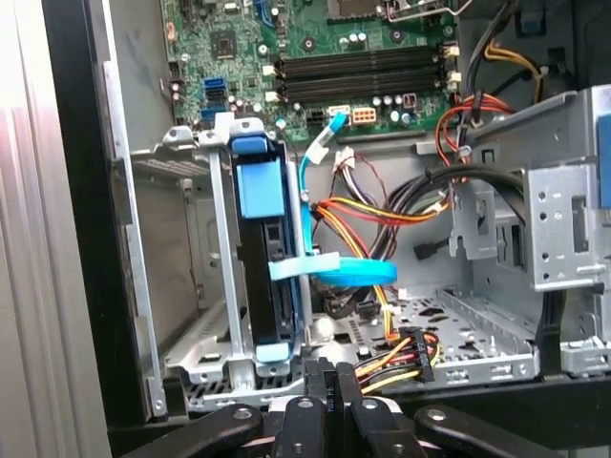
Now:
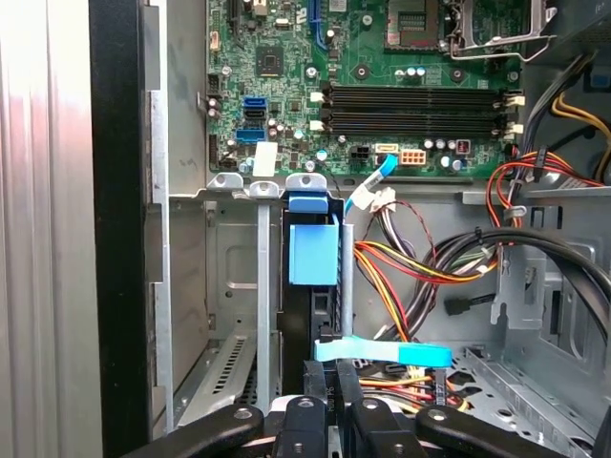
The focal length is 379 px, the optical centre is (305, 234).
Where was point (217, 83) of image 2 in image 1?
[177, 70]
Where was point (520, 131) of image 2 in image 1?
[459, 78]
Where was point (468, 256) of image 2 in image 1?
[426, 200]
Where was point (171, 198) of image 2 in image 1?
[133, 157]
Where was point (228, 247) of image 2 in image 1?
[207, 221]
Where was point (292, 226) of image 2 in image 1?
[238, 167]
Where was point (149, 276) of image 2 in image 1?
[120, 221]
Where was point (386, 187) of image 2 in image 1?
[344, 147]
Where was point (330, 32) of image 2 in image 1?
[275, 11]
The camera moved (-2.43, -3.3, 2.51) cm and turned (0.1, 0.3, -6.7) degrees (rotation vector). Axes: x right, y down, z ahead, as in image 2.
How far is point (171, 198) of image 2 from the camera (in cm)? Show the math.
Match in image 1: (133, 157)
Lens distortion: small
With the camera's turn undone = (133, 157) rotated by (-0.1, -0.3, 6.7) degrees = (141, 138)
Shift in y = 138 - 198 = -60 px
Pixels from centre = 138 - 234 = -96 px
Depth = (focal length * move down - pixels from centre * move ahead) / shift = (379 * (-3.3) - (-96) * 2.51) / (-60) = (-1250.7 - (-240.96)) / (-60) = -1009.74 / (-60) = 16.8 cm
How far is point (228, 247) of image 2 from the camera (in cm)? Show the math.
Match in image 1: (207, 221)
Lens distortion: small
With the camera's turn undone = (207, 221) rotated by (-0.1, -0.3, 6.7) degrees = (207, 210)
Shift in y = 210 - 247 = -37 px
Pixels from centre = 210 - 234 = -24 px
Depth = (focal length * move down - pixels from centre * move ahead) / shift = (379 * (-3.3) - (-24) * 2.51) / (-37) = (-1250.7 - (-60.24)) / (-37) = -1190.46 / (-37) = 32.2 cm
